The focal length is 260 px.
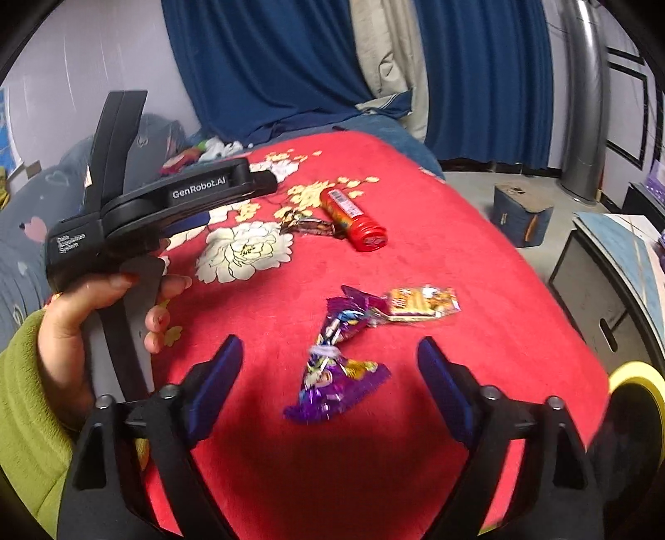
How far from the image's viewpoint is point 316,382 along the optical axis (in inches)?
4.82

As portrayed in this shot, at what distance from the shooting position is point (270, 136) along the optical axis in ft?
3.951

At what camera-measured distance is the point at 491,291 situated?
17.1 centimetres

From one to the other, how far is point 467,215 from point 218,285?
26.8 centimetres

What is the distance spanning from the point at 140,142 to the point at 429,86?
191.1cm

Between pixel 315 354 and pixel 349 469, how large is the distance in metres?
0.068

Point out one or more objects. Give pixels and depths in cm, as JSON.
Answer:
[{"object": "blue box", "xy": [522, 216], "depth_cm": 88.4}, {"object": "purple wrapper", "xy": [333, 382], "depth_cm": 12.4}, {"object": "brown wrapper", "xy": [308, 227], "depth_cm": 26.7}, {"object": "orange wrapper", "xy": [422, 305], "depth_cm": 17.0}, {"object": "red tube", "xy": [353, 218], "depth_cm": 23.3}]

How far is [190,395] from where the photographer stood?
71 mm

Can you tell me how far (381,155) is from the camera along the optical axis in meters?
0.406

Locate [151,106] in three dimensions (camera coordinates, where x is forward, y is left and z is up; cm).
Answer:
(122.6, 133.7, 124.3)

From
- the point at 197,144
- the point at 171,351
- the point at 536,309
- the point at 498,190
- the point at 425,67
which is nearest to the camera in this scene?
the point at 536,309

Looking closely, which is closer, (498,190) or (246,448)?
(246,448)

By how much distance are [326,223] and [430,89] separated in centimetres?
168.2

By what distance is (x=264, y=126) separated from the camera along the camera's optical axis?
1274 mm

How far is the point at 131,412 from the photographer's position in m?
0.059

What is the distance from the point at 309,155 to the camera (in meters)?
0.458

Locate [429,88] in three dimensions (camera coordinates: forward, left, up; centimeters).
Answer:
(127.3, -65.4, 122.9)

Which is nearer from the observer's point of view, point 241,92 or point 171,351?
point 171,351
